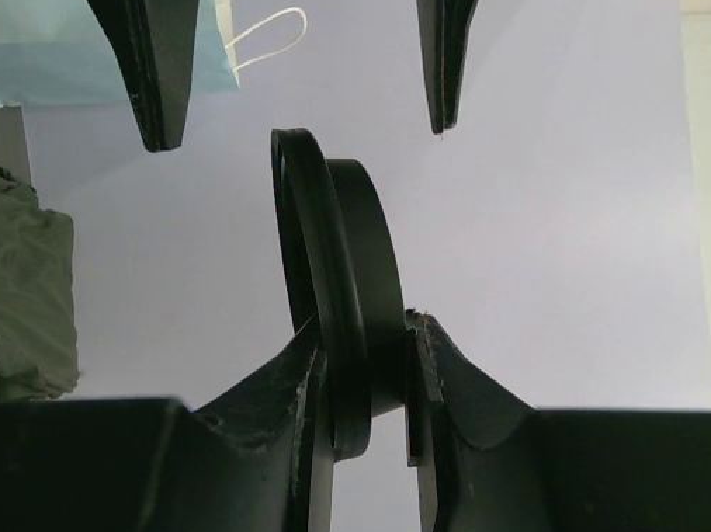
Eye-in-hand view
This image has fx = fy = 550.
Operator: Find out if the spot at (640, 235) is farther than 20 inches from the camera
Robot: yes
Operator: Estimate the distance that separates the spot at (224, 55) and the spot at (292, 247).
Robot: 16.3 inches
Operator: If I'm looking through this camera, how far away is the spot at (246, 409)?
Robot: 3.1 inches
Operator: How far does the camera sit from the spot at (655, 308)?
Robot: 29.8 inches
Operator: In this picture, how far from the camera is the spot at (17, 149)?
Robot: 26.2 inches
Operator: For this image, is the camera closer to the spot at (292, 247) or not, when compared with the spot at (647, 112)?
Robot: yes
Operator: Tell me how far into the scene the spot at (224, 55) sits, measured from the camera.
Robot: 20.7 inches
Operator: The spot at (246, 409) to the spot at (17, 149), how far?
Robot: 28.2 inches
